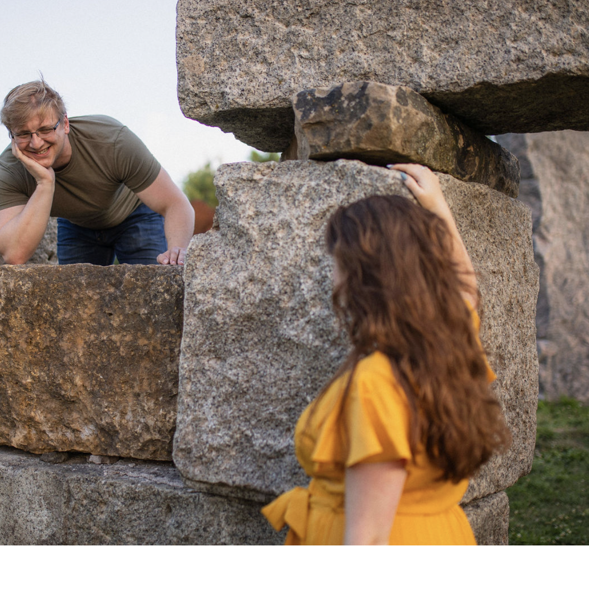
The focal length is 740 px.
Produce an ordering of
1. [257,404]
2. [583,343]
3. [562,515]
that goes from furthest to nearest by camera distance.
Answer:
[583,343] > [562,515] > [257,404]

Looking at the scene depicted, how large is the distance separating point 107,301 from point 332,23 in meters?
1.09

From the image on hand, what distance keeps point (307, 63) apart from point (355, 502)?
4.24 ft

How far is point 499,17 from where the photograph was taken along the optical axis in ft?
6.71

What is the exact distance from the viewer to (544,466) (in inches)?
198

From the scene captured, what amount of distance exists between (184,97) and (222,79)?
131 millimetres

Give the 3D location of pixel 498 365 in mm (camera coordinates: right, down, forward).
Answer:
(595, 204, 2233)

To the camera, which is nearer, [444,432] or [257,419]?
[444,432]

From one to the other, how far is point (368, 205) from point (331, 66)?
732mm

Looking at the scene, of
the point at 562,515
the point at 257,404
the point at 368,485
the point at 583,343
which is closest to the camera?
the point at 368,485

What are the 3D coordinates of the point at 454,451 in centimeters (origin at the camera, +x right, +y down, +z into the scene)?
(32, 31, 154)

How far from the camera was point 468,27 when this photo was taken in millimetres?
2071

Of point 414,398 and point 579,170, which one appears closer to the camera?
point 414,398

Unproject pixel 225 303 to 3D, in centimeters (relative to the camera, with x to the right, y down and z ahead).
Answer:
(-19, 3, 208)

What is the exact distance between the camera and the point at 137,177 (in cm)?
306

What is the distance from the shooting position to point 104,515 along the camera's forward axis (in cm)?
231

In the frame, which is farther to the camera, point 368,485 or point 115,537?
point 115,537

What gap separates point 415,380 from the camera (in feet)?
5.00

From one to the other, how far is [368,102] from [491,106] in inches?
18.5

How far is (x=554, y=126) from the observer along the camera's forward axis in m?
2.45

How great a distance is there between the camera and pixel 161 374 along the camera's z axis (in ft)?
7.61

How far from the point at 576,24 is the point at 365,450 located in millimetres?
1324

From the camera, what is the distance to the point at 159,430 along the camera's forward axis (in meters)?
2.34
